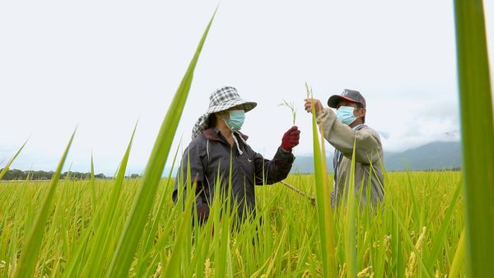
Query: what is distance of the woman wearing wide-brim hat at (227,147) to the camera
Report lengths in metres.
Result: 3.59 m
